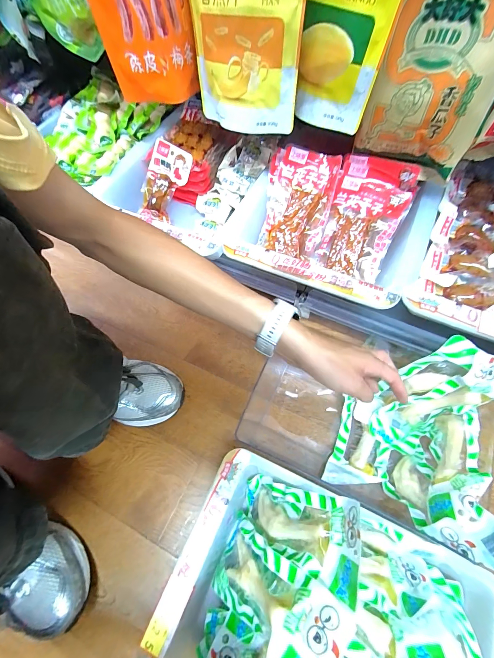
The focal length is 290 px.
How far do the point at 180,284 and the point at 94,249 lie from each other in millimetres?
98

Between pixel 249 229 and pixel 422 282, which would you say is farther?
pixel 249 229

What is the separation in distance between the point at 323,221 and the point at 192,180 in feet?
0.79

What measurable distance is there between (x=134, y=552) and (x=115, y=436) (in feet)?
0.54

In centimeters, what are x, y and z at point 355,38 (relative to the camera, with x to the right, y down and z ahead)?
(11.4, -30.4, 30.1)

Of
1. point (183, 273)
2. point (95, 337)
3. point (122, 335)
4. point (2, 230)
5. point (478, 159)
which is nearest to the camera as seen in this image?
point (2, 230)

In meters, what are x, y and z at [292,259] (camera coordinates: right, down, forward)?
(0.061, -0.093, 0.387)

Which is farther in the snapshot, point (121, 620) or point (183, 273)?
point (121, 620)

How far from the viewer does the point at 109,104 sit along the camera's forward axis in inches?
22.33

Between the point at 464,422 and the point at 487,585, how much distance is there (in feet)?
0.56

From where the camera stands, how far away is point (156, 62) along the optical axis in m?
0.36

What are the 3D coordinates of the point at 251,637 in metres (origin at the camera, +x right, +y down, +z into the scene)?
(0.005, 0.323, 0.302)

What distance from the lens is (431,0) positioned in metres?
0.28

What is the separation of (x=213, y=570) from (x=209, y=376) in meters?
0.27

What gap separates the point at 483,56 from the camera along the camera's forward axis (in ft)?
0.92

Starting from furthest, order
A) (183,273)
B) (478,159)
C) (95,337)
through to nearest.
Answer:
(478,159) → (95,337) → (183,273)

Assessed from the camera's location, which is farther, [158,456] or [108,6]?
[158,456]

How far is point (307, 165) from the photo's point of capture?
415mm

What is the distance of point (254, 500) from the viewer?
41.6cm

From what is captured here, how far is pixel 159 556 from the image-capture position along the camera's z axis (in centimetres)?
40.4

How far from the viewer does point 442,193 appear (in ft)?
1.44

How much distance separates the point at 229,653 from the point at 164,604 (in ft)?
0.28

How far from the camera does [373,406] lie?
436 mm
